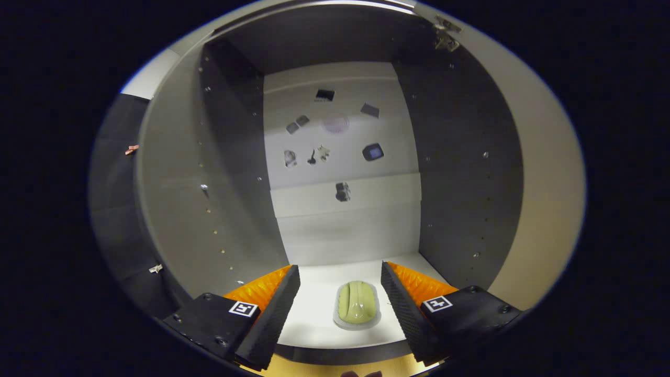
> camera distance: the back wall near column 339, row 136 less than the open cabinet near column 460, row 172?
No
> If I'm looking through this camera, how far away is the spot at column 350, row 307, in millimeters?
I'd say 214 mm.
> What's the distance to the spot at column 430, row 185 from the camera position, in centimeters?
Its depth is about 31.9 cm.
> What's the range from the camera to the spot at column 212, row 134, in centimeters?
Close to 17.3 cm.
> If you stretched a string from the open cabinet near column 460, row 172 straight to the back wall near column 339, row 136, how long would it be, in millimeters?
Roughly 251 mm in a straight line.
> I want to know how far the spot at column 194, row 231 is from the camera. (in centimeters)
13.4 cm or so.
